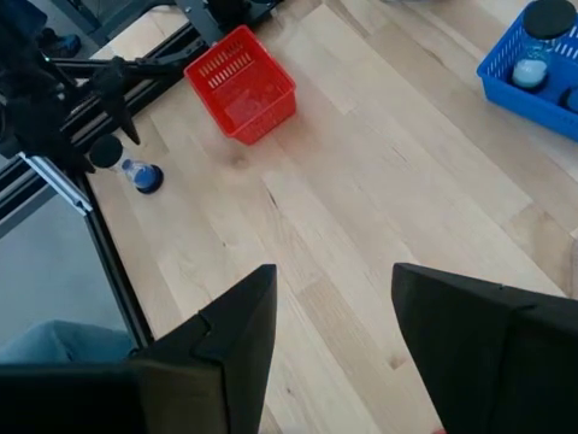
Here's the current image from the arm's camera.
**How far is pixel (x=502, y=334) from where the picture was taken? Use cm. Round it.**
Close to 6 centimeters.

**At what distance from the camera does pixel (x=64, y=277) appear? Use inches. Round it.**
It's about 64 inches away.

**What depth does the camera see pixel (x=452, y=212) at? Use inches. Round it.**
It's about 18 inches away.

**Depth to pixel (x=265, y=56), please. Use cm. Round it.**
55 centimeters or so.

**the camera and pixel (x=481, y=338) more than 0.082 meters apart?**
no

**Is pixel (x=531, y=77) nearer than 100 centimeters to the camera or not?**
yes

